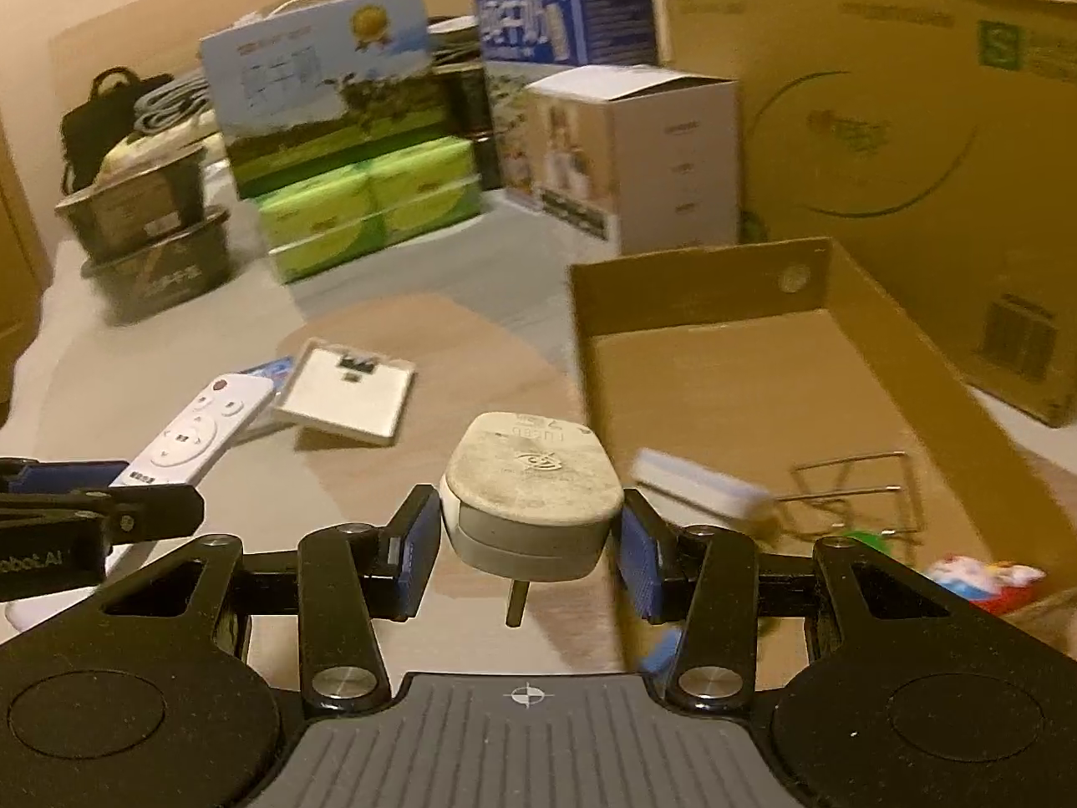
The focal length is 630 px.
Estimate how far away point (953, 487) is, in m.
0.296
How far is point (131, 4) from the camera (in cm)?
127.5
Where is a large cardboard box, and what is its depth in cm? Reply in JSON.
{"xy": [744, 360], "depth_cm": 43.5}
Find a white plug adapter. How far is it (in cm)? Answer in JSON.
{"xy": [530, 489], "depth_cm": 12.9}
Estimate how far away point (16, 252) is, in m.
1.385
